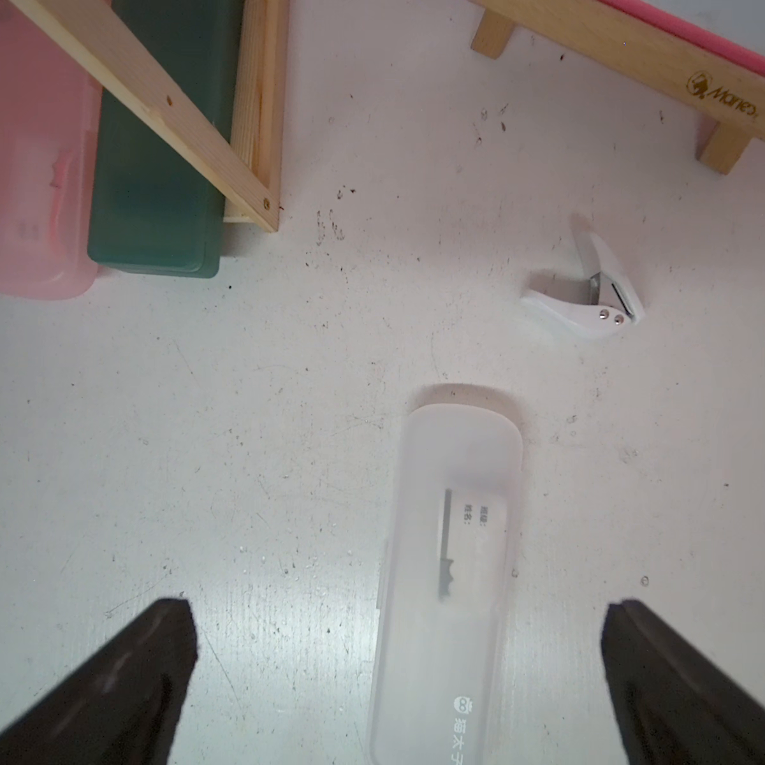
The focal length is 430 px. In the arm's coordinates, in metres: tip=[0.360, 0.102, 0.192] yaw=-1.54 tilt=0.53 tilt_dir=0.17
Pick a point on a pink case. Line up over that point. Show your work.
Pink case: at (37, 129)
Spot straight below the gripper: (431, 488)
Offset right in the image ≈ -0.245 m
Offset up in the image ≈ 0.207 m
Image right, in the arm's axes = (cos(yaw), sin(yaw)) = (cos(-1.54), sin(-1.54)) = (0.031, -1.000)
Image up, in the arm's axes = (-sin(yaw), cos(yaw)) = (1.000, 0.031)
Move = offset right × image right + offset up × image up = -0.245 × (0.031, -1.000) + 0.207 × (1.000, 0.031) = (0.199, 0.251) m
New position = tip + move = (0.360, 0.102) + (0.199, 0.251) = (0.559, 0.353) m
Length of the move = √(0.199² + 0.251²) = 0.320 m
Lined up already (within 0.02 m)? 0.320 ≥ 0.02, so no
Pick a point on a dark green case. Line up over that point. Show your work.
Dark green case: at (155, 211)
Spot straight below the gripper: (431, 488)
Offset right in the image ≈ -0.159 m
Offset up in the image ≈ 0.152 m
Image right, in the arm's axes = (cos(yaw), sin(yaw)) = (cos(-1.54), sin(-1.54)) = (0.031, -1.000)
Image up, in the arm's axes = (-sin(yaw), cos(yaw)) = (1.000, 0.031)
Move = offset right × image right + offset up × image up = -0.159 × (0.031, -1.000) + 0.152 × (1.000, 0.031) = (0.147, 0.164) m
New position = tip + move = (0.360, 0.102) + (0.147, 0.164) = (0.507, 0.266) m
Length of the move = √(0.147² + 0.164²) = 0.220 m
Lined up already (within 0.02 m)? 0.220 ≥ 0.02, so no
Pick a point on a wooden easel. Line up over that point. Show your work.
Wooden easel: at (751, 104)
Spot straight below the gripper: (431, 488)
Offset right in the image ≈ 0.160 m
Offset up in the image ≈ 0.186 m
Image right, in the arm's axes = (cos(yaw), sin(yaw)) = (cos(-1.54), sin(-1.54)) = (0.031, -1.000)
Image up, in the arm's axes = (-sin(yaw), cos(yaw)) = (1.000, 0.031)
Move = offset right × image right + offset up × image up = 0.160 × (0.031, -1.000) + 0.186 × (1.000, 0.031) = (0.191, -0.154) m
New position = tip + move = (0.360, 0.102) + (0.191, -0.154) = (0.551, -0.052) m
Length of the move = √(0.191² + (-0.154)²) = 0.245 m
Lined up already (within 0.02 m)? 0.245 ≥ 0.02, so no
